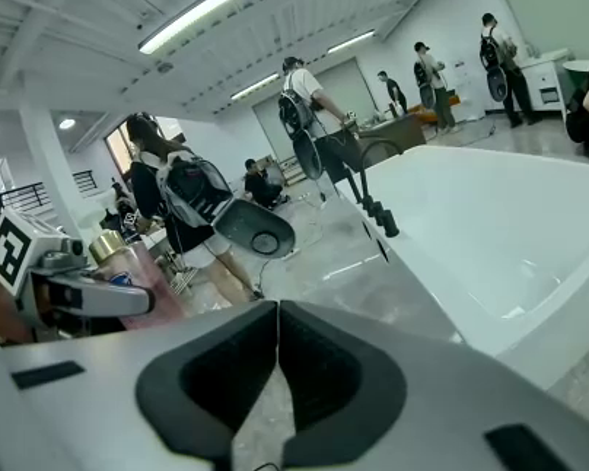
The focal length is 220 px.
[INFO] camera proximity the spot at (172,22) vs the spot at (174,98): spot at (172,22)
[INFO] 3D dist the spot at (174,98) to the spot at (182,70) (m): 0.97
[INFO] distance from the spot at (209,296) to the spot at (277,21) (m): 4.08
